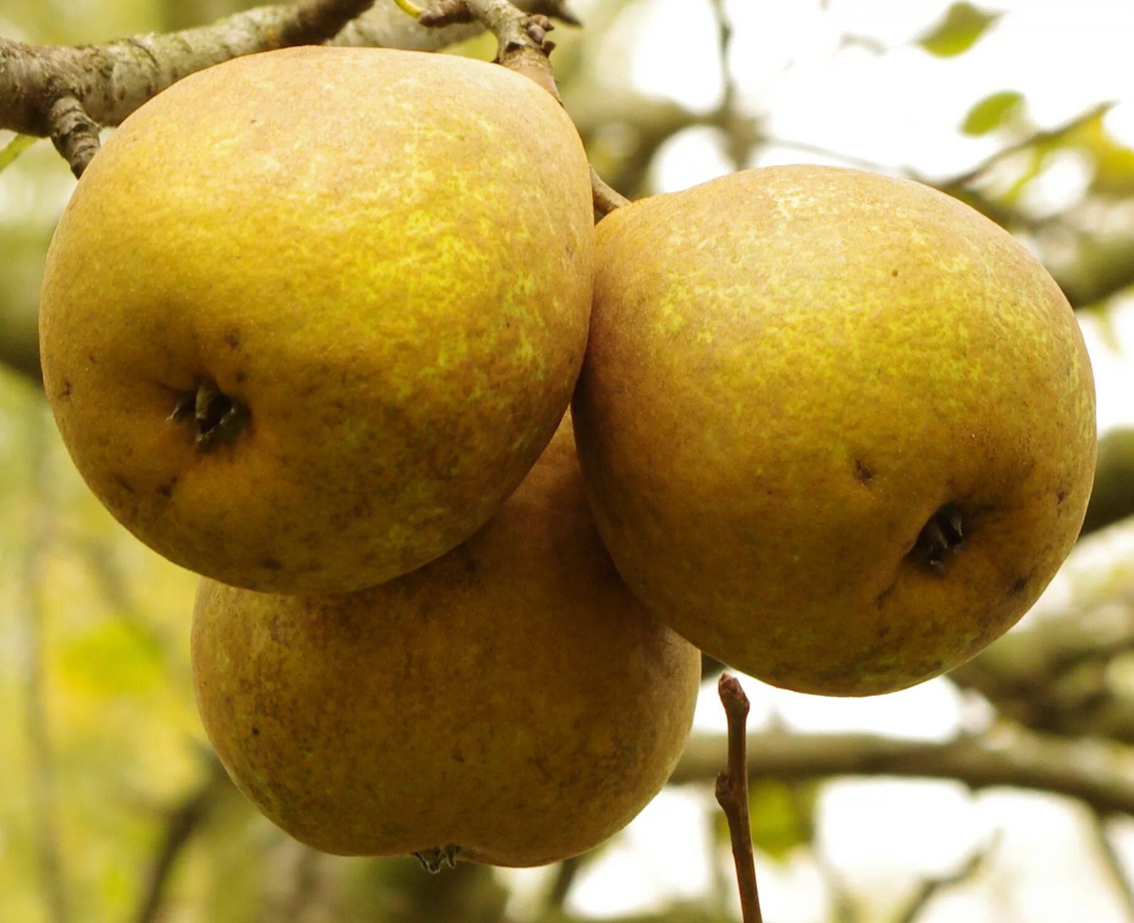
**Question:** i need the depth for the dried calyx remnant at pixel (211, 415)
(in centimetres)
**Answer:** 27.6 cm

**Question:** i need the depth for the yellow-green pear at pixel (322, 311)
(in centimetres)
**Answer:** 26.4 cm

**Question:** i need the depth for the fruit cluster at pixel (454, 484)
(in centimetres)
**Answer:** 27.6 cm

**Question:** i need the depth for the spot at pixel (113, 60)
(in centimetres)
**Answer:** 34.2 cm

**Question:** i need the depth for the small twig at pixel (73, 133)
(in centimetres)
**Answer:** 31.8 cm

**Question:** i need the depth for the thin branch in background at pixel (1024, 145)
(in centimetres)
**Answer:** 50.0 cm

